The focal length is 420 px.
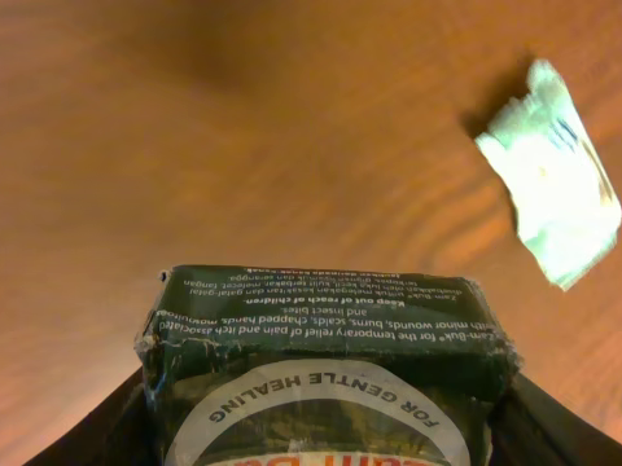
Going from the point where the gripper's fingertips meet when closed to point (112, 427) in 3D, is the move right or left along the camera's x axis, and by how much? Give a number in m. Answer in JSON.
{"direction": "left", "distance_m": 0.027}

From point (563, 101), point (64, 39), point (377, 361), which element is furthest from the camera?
point (563, 101)

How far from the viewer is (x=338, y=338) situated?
2.52 inches

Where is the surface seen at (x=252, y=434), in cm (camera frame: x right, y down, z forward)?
(-0.9, 3.1, 6.4)

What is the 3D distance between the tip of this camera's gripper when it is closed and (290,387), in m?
0.03

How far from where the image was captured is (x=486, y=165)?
0.28 metres

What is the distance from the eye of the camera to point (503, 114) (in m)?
0.27

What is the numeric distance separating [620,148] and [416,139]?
6.29 inches

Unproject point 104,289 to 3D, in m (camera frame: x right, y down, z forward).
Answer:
(-0.116, 0.031, 0.233)

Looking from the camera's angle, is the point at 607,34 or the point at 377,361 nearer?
the point at 377,361

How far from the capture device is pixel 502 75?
0.28m

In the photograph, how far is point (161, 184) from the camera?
9.26 inches

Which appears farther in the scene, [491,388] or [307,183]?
[307,183]

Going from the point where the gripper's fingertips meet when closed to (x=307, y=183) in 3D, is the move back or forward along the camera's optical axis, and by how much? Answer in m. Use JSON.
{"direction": "forward", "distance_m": 0.159}

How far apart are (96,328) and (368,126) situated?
19.8 cm

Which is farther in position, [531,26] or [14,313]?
[531,26]

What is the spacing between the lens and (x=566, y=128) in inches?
9.78

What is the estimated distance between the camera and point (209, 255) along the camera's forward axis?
24.4 centimetres

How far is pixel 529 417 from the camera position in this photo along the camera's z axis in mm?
62

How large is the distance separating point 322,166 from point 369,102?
50mm

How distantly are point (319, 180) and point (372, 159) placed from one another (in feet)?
0.12

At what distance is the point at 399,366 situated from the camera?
6.3cm

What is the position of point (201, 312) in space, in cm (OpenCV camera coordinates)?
(-1.8, 1.3, 6.9)

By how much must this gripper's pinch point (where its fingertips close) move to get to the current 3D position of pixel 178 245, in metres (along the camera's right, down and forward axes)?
(-0.075, -0.027, 0.145)

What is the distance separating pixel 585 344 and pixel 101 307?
0.33m

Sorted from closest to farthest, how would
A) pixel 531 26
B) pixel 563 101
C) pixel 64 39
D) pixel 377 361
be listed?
pixel 377 361 → pixel 64 39 → pixel 563 101 → pixel 531 26

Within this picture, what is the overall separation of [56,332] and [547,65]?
0.33m
